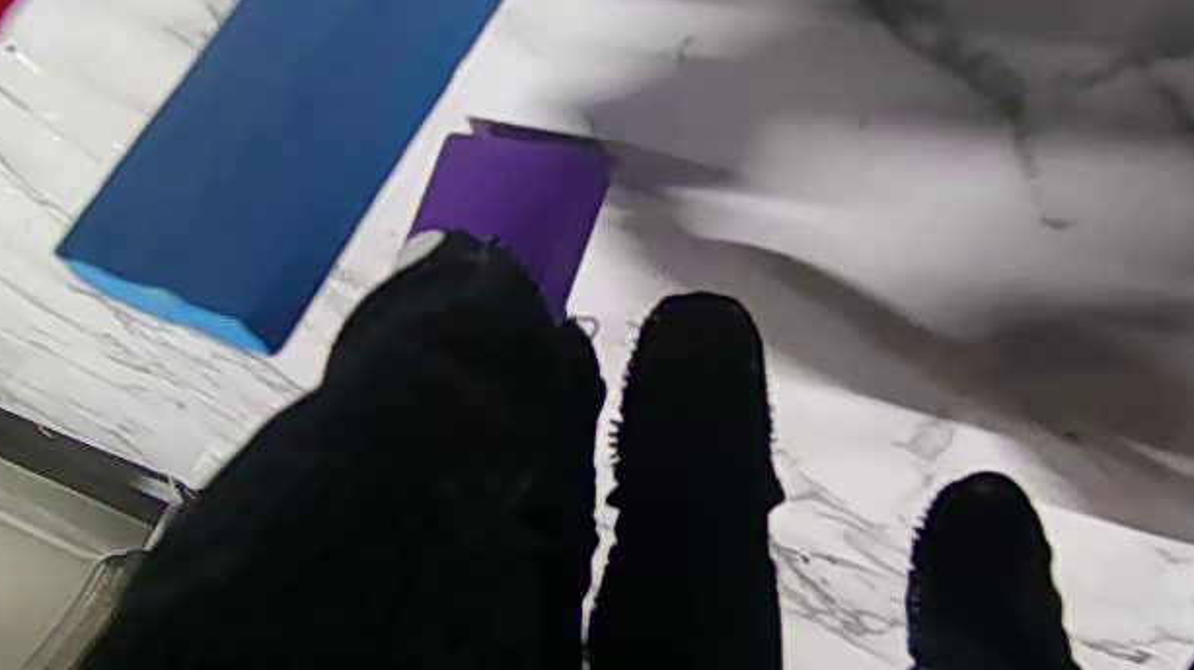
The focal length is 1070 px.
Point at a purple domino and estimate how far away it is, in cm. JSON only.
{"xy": [519, 184], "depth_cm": 11.4}
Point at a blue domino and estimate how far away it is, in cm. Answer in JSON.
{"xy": [207, 238], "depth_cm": 8.5}
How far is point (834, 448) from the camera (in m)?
0.17
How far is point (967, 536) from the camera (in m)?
0.13
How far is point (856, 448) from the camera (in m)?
0.17
